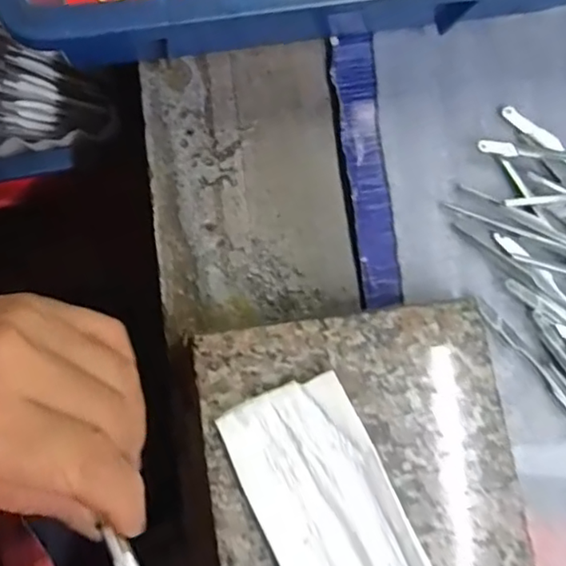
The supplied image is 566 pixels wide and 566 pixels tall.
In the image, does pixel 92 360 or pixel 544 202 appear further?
pixel 544 202

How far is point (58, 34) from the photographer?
21.4 centimetres

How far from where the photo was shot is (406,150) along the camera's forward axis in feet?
1.045

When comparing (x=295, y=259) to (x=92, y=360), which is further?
(x=295, y=259)

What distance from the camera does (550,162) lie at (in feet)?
1.070

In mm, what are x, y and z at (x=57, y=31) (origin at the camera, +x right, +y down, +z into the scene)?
(-89, -100, 214)

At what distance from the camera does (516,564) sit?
289mm

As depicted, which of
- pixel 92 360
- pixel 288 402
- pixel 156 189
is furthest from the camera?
pixel 156 189

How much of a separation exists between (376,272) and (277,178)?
69 millimetres

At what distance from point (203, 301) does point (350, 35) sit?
0.163 meters

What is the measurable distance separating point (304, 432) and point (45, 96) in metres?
0.291

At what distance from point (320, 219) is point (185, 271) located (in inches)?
2.93

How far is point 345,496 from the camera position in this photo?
10.75 inches

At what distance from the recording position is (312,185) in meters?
0.309

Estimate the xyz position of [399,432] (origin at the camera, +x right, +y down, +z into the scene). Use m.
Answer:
(0.048, 0.062, 0.282)

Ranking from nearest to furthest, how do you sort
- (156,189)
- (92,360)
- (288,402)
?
(92,360) < (288,402) < (156,189)

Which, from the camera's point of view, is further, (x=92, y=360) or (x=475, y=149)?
(x=475, y=149)

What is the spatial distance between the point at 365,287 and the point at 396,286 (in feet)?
0.055

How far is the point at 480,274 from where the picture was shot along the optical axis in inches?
12.62

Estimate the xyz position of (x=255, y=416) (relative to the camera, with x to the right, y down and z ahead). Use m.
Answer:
(-0.013, 0.054, 0.265)

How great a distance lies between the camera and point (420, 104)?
1.048ft

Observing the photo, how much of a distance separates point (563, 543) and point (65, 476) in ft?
0.808

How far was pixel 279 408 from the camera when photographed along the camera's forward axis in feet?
0.875
